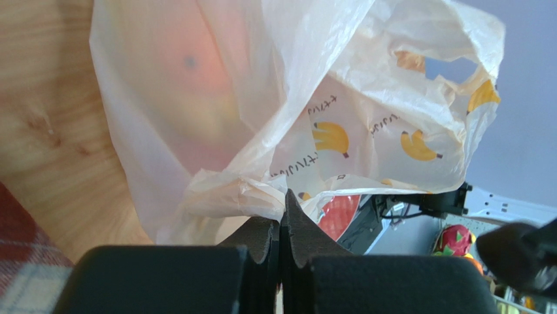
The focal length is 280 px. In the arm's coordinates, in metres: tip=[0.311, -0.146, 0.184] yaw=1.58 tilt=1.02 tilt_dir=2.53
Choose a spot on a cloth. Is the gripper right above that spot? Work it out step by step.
Cloth: pixel (35, 266)
Where the gripper would land: (158, 161)
Error right in the image: about -0.097 m
Error up in the image: about -0.067 m
Image right, in the arm's axes = (cos(yaw), sin(yaw)) = (cos(1.58), sin(1.58)) = (-0.009, 1.000)
Image up, in the arm's axes = (-sin(yaw), cos(yaw)) = (-1.000, -0.009)
Move = error right * image right + error up * image up = -0.097 * (-0.009, 1.000) + (-0.067) * (-1.000, -0.009) = (0.068, -0.096) m
Target = tip + move = (0.311, -0.146) + (0.068, -0.096) = (0.379, -0.242) m
Length of the move = sqrt(0.068^2 + (-0.096)^2) = 0.118 m
Lined up (within 0.02 m)? 0.118 >= 0.02, so no
